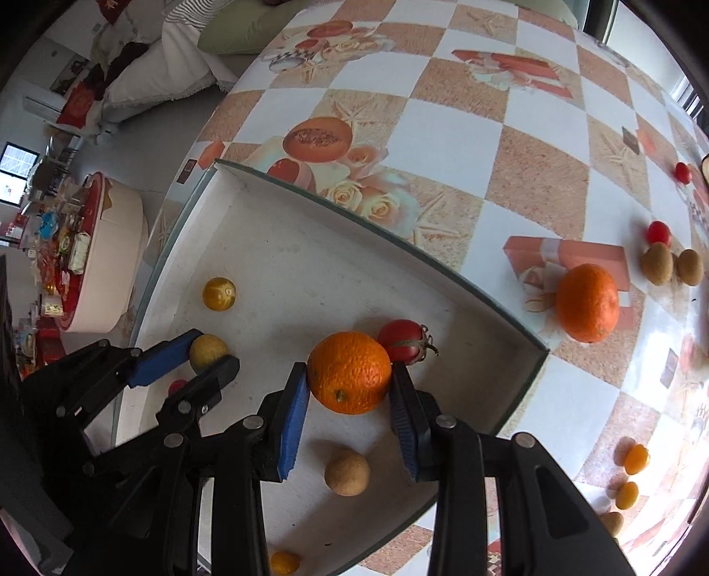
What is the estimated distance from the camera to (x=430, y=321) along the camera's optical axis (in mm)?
133

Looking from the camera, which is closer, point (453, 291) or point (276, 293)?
point (453, 291)

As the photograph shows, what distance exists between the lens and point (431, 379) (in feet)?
0.426

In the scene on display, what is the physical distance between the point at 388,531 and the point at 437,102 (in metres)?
0.259

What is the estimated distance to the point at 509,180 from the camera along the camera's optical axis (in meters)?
0.127

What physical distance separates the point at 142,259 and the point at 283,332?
18.3cm

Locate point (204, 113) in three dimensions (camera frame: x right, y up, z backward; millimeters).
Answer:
(-745, 981, -1016)

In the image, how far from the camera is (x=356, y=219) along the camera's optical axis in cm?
11.7

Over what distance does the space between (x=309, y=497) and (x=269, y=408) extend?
103mm

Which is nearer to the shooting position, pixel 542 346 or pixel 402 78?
pixel 542 346

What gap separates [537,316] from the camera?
119mm

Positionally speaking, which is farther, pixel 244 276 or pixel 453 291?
pixel 244 276

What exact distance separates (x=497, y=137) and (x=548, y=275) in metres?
0.091

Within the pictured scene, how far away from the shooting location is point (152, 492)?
4.4 cm

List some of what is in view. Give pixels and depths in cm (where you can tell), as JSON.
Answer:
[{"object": "stem", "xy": [402, 341], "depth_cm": 12.3}, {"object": "brown round fruit", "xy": [347, 471], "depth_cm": 11.7}, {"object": "big orange", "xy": [349, 372], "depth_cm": 10.2}, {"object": "red cherry tomato", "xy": [659, 231]}, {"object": "worktop", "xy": [443, 133], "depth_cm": 14.0}]

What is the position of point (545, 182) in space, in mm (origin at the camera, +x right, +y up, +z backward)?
(119, 72, -120)

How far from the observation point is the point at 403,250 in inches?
4.40

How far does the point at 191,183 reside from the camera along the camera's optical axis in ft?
0.645
